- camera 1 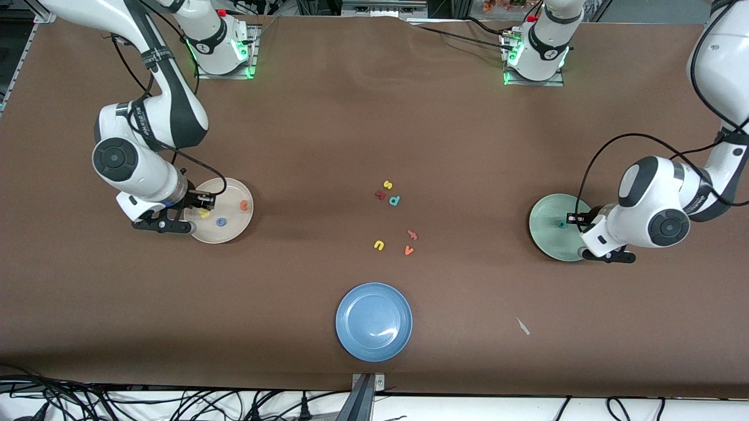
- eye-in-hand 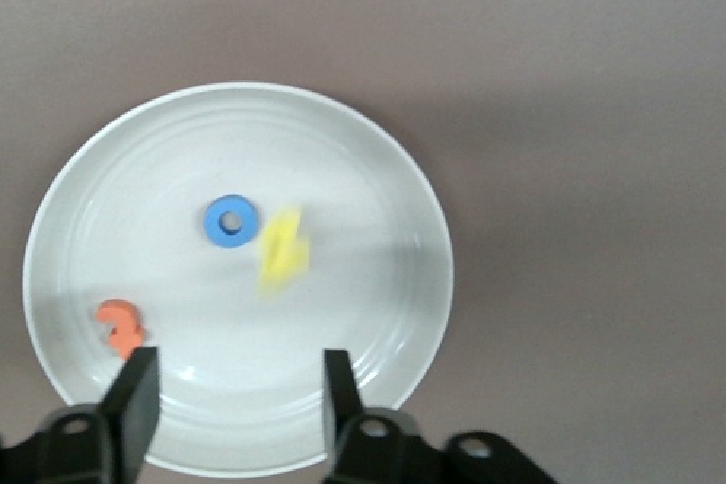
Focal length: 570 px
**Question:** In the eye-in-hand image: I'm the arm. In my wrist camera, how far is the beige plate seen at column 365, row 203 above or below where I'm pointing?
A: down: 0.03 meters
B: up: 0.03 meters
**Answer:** B

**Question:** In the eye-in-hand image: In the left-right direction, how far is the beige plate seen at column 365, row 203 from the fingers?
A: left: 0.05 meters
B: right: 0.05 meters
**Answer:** B

